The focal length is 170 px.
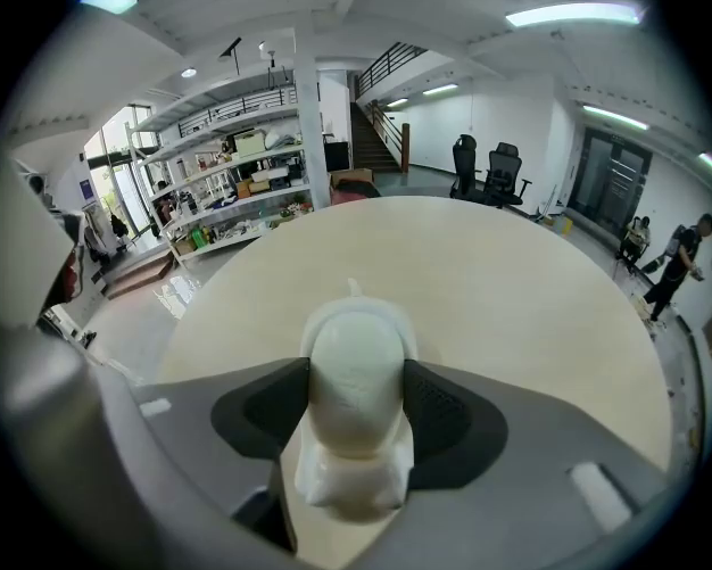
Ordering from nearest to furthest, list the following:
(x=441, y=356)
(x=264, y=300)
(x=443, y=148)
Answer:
(x=441, y=356), (x=264, y=300), (x=443, y=148)

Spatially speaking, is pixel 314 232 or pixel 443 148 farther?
pixel 443 148

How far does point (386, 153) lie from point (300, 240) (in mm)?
5191

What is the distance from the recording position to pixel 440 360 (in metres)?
0.158

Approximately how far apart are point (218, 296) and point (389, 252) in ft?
1.018

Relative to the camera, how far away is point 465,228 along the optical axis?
38.5cm

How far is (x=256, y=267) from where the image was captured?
299 millimetres

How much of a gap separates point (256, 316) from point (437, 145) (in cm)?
568.0

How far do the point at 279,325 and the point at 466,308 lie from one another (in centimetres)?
24.0

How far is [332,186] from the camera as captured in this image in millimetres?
2087

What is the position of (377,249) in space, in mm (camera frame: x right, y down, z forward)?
(40, -67, 322)

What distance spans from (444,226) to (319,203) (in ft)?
6.720

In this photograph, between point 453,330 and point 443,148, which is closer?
point 453,330

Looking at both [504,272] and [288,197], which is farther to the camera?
[288,197]

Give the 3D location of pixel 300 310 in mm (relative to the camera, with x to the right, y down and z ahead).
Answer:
(-72, 33, 218)

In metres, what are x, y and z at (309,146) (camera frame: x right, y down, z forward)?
(-0.538, -1.593, 1.617)

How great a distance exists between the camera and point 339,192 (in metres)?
1.956

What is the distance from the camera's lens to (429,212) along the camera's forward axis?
476 millimetres

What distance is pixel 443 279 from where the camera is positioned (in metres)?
0.250

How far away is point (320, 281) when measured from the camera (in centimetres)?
25.9

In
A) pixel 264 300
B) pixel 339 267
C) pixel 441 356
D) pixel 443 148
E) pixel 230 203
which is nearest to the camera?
pixel 441 356

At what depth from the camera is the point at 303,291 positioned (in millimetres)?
243

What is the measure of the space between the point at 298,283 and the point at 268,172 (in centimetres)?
187.6
